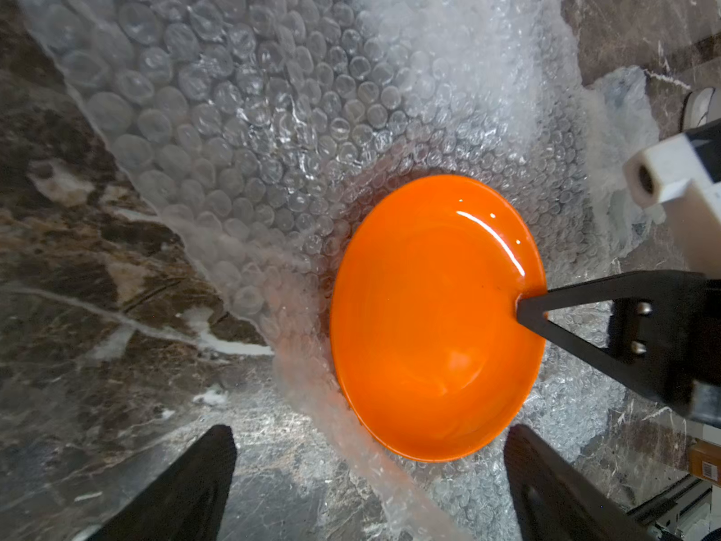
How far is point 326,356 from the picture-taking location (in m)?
0.16

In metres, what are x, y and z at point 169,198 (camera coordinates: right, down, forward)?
(-0.076, -0.027, 0.123)

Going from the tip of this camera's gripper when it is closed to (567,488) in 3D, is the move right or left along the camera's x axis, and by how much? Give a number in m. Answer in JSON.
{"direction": "right", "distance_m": 0.045}

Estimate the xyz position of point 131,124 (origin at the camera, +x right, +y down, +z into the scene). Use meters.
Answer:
(-0.086, -0.052, 0.116)

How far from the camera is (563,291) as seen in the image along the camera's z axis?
185 millimetres

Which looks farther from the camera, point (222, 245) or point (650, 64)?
point (650, 64)

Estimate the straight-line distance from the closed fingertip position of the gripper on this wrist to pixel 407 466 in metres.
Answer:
0.11

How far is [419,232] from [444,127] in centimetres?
5.5

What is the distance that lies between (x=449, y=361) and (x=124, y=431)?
0.535 feet

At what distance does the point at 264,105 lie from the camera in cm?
13.9

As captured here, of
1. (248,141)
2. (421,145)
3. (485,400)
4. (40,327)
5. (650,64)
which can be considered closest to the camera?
(40,327)

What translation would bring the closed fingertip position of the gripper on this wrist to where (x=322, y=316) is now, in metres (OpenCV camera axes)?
(-0.021, -0.028, 0.061)

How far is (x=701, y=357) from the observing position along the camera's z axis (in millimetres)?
144

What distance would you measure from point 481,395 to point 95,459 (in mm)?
197

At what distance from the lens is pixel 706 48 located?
0.45 metres

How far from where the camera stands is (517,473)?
0.09 meters

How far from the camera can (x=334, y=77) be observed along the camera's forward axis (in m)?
0.15

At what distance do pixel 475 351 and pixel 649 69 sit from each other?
16.18 inches

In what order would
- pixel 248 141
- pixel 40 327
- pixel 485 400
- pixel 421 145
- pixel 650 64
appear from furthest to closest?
pixel 650 64
pixel 485 400
pixel 421 145
pixel 248 141
pixel 40 327

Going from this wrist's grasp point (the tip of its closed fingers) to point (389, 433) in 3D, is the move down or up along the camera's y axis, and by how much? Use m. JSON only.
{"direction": "down", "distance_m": 0.030}

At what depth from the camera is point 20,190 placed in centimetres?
10.3

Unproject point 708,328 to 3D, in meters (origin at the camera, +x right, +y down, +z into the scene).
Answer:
(0.169, 0.026, 0.143)

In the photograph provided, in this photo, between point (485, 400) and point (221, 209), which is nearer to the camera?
point (221, 209)

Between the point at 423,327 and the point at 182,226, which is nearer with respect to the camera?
the point at 182,226

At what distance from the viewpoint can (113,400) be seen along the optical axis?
11.6 cm

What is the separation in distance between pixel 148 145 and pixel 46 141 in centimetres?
2.9

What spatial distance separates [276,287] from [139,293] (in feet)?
0.17
